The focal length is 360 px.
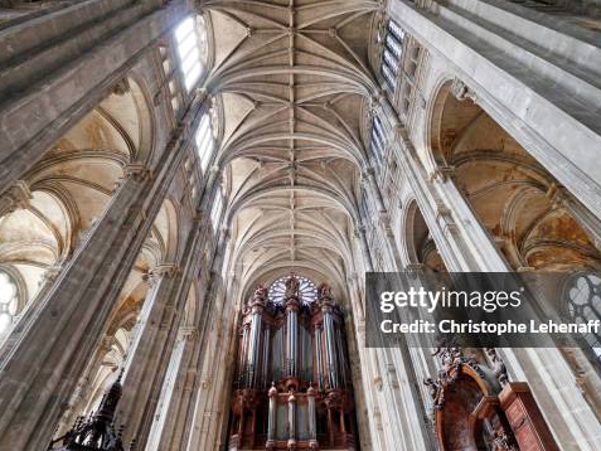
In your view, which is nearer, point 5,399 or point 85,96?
point 5,399

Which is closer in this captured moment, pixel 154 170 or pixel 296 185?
pixel 154 170

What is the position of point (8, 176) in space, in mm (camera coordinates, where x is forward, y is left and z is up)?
(4488, 3736, 620)

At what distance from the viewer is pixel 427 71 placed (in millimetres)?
10478

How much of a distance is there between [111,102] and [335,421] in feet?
51.2

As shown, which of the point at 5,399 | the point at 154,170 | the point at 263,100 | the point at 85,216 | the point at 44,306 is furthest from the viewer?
the point at 263,100

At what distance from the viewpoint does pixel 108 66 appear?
6649mm

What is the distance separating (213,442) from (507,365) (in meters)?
13.8

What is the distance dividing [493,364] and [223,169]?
1329 centimetres

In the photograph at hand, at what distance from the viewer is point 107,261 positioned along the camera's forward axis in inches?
271

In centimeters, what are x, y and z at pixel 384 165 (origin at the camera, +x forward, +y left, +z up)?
(1422, -336, 239)

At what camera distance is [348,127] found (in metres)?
17.3

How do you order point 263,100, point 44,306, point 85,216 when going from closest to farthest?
point 44,306 < point 85,216 < point 263,100

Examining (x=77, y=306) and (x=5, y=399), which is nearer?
(x=5, y=399)

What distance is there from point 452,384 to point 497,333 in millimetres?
1970

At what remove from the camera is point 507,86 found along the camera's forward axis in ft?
18.1

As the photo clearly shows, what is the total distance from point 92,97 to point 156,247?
6.23 m

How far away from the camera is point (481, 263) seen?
731 centimetres

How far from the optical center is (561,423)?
491 centimetres

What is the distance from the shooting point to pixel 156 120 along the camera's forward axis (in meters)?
9.77

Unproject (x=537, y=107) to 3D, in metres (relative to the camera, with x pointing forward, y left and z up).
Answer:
(4.86, -3.21, 1.60)

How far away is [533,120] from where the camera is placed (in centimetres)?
496

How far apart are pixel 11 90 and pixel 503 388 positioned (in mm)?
9005
